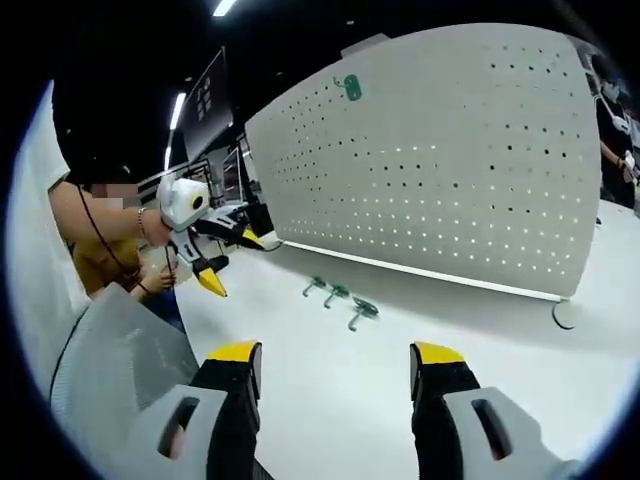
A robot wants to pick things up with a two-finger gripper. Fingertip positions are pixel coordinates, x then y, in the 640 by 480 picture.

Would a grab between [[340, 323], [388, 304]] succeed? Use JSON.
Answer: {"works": true}

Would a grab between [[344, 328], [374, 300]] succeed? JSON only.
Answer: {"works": true}

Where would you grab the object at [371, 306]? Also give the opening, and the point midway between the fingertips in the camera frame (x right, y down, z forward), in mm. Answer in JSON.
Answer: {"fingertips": [[348, 329], [369, 296]], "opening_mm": 71, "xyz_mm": [38, 94, 289]}

